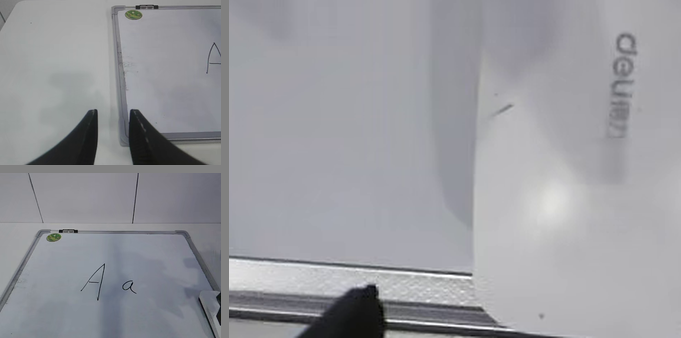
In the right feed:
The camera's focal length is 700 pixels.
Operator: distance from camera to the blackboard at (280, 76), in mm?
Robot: 201 mm
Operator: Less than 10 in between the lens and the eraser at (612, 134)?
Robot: yes
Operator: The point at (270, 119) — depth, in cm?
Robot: 20.6 cm
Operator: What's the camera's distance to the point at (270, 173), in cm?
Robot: 21.0 cm
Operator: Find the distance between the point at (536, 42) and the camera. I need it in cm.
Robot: 15.1 cm
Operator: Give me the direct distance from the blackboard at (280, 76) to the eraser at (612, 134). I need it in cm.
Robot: 9.6 cm
